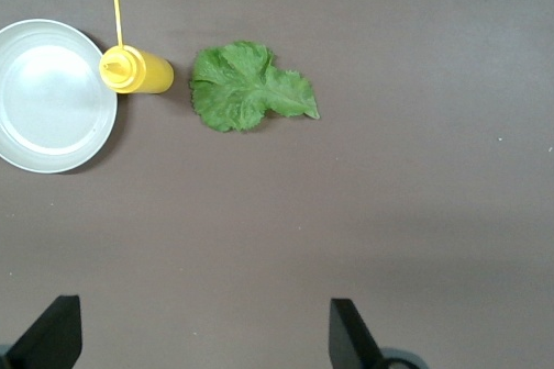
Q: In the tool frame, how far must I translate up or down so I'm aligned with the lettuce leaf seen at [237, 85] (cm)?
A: up by 10.2
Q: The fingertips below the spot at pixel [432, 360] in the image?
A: no
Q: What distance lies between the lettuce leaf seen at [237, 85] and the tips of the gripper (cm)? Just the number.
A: 40.9
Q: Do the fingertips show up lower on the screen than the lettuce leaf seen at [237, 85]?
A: yes
